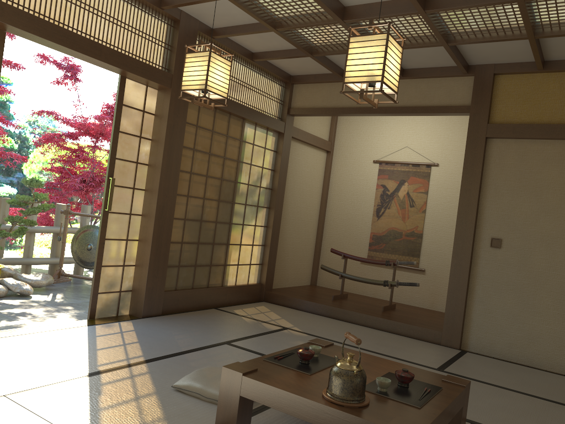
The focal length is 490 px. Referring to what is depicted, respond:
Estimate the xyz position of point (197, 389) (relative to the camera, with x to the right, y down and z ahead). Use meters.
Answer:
(-0.51, 1.06, 2.92)

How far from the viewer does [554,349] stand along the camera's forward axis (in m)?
4.68

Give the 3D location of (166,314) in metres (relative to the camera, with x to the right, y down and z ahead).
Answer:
(-1.18, 1.05, 5.01)

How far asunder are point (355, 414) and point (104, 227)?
3.16 metres

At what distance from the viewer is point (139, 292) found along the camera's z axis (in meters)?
4.75

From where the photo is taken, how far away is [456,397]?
2.48 metres

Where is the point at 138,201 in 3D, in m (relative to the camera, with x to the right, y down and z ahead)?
(-1.41, -0.10, 4.78)

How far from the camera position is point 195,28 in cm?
490

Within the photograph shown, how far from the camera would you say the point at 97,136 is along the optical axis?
817 centimetres

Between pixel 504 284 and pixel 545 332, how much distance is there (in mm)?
577

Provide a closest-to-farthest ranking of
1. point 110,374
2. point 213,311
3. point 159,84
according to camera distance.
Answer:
point 110,374 < point 159,84 < point 213,311

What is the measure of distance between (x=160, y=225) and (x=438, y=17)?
124 inches

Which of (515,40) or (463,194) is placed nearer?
(515,40)

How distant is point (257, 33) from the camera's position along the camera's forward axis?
4.85 meters

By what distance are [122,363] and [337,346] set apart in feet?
4.83

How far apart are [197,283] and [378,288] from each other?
9.41 feet

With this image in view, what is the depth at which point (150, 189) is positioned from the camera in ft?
15.7

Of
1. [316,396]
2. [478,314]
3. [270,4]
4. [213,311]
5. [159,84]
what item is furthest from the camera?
[213,311]

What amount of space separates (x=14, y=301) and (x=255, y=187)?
2.96 meters

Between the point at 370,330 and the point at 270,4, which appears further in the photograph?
the point at 370,330

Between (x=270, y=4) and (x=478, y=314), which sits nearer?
(x=270, y=4)

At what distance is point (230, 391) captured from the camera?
243 centimetres

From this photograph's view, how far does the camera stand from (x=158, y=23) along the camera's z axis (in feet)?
15.2
